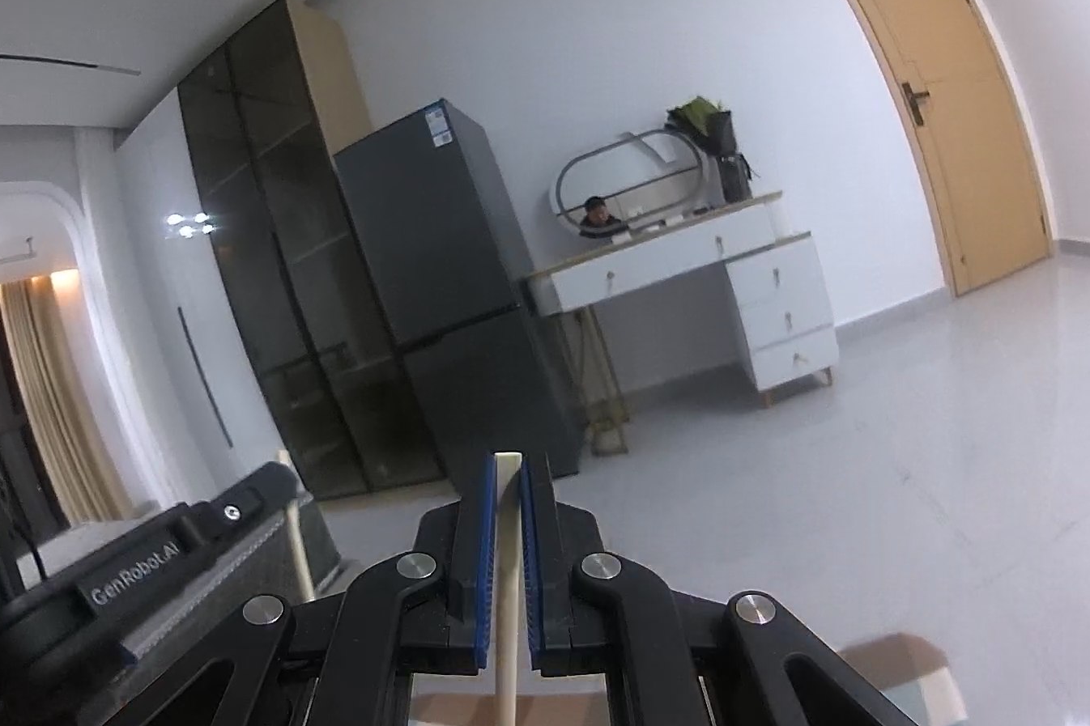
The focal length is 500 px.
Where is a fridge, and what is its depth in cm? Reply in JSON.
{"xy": [425, 197], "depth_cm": 163.3}
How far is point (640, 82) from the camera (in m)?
1.848
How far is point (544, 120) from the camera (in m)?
1.983
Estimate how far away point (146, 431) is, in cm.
210.9
